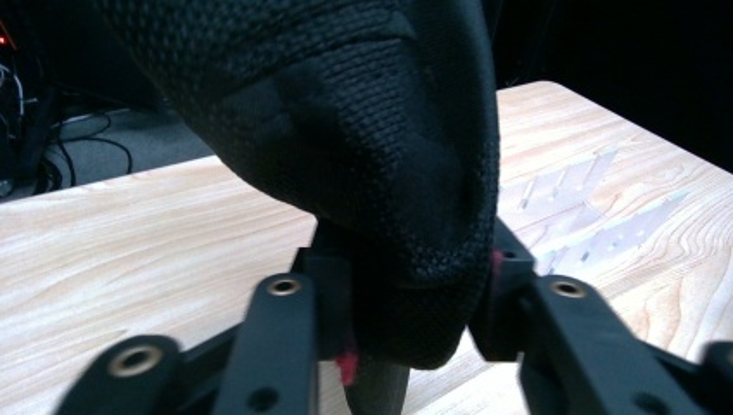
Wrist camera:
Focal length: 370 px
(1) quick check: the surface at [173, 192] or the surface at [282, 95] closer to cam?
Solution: The closer one is the surface at [282, 95].
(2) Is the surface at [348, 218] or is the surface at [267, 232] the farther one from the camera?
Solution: The surface at [267, 232] is more distant.
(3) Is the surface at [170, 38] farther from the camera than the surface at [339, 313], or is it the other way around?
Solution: The surface at [339, 313] is further away.
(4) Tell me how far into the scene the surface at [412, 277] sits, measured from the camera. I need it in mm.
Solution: Close to 75 mm.
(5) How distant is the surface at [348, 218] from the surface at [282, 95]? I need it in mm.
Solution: Roughly 26 mm in a straight line.
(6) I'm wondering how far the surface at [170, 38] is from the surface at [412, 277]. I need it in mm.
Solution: Approximately 59 mm.
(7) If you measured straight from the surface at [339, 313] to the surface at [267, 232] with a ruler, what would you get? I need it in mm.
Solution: Around 257 mm.
